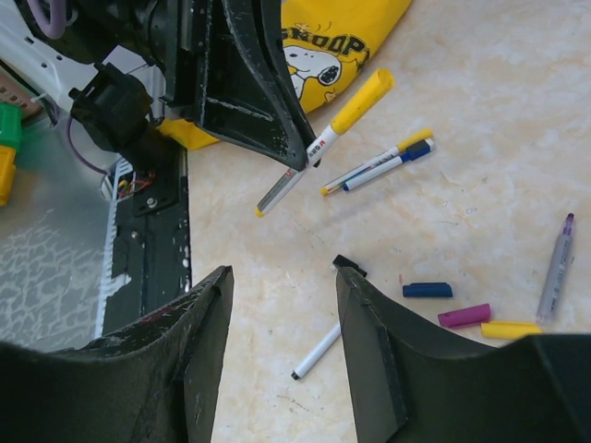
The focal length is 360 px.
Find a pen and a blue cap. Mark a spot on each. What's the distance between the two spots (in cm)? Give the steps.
Pen: pixel (547, 308), depth ≈ 28.0 cm
Blue cap: pixel (416, 290), depth ≈ 32.2 cm
Difference across the image ≈ 9.0 cm
Depth difference = 32.2 - 28.0 = 4.2 cm
Total distance = sqrt(difference across the image^2 + depth difference^2) = sqrt(9.0^2 + 4.2^2) = 9.9 cm
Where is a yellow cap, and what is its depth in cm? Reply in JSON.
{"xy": [493, 329], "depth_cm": 28.6}
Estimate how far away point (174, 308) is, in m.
0.098
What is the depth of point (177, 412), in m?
0.076
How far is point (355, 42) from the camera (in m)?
0.488
